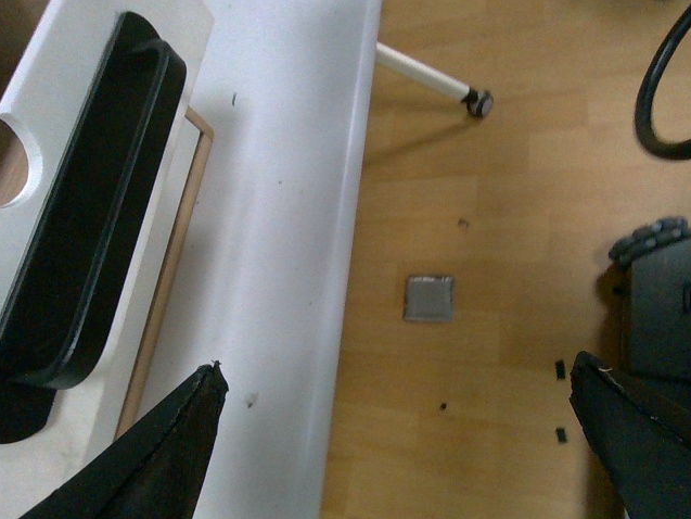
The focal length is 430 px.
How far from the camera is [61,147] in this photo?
0.18 metres

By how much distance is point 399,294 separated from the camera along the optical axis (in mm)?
1089

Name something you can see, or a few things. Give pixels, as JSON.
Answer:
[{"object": "small grey square plate", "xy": [431, 300]}, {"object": "wood floor", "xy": [508, 216]}]

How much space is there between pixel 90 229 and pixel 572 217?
1.05 meters

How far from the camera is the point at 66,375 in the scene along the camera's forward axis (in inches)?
6.20

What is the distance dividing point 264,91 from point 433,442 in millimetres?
819

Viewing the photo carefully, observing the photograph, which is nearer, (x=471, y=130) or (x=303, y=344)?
(x=303, y=344)

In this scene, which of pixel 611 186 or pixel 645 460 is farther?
pixel 611 186

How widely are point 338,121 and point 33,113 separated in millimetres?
237

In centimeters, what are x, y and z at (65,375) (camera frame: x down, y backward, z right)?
(4.3, -15.7, -10.3)

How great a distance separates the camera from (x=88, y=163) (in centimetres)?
18.0

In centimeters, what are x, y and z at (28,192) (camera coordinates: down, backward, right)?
(-2.6, -16.6, -12.2)

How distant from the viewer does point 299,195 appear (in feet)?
1.15

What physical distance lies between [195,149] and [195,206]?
0.178 feet

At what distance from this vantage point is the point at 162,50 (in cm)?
19.6

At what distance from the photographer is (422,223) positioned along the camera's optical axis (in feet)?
3.73

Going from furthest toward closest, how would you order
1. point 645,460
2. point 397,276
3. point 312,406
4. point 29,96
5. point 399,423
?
point 397,276
point 399,423
point 312,406
point 29,96
point 645,460

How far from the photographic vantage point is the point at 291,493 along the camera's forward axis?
269mm
